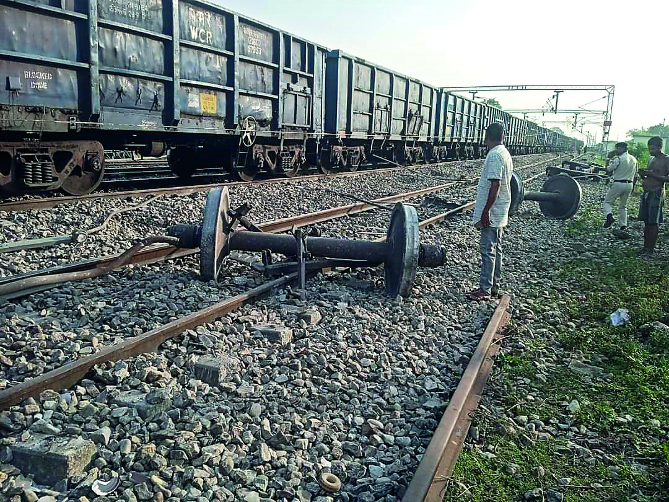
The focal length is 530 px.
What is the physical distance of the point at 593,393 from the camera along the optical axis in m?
3.53

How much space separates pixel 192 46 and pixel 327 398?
8.84m

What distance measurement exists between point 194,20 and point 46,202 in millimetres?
4688

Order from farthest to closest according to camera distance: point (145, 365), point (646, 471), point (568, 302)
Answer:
point (568, 302) > point (145, 365) > point (646, 471)

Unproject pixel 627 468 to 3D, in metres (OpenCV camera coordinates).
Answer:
(1.48, 1.10, 2.69)

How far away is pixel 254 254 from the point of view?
20.7ft

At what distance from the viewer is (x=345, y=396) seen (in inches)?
125

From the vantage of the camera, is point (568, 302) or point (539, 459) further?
point (568, 302)

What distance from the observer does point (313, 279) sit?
5.44 m

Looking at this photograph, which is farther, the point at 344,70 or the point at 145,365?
the point at 344,70

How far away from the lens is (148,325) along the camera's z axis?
3916 mm

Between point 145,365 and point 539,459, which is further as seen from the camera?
point 145,365

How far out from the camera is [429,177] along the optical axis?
19.0m

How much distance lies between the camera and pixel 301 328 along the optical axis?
4.16 metres

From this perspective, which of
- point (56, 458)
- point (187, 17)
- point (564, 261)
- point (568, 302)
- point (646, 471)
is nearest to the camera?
point (56, 458)

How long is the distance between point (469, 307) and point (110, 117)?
6.71 meters

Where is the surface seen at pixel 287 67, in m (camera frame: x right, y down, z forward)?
(-1.17, -4.54, 13.16)

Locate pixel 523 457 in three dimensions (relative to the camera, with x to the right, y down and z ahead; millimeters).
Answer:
(976, 1069, 2756)

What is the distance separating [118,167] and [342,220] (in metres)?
8.47

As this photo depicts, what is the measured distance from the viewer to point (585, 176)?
19984mm

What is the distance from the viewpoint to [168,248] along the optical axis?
5.77 metres

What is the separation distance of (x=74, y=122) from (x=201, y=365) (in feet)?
20.6

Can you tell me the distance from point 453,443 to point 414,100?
68.3 feet
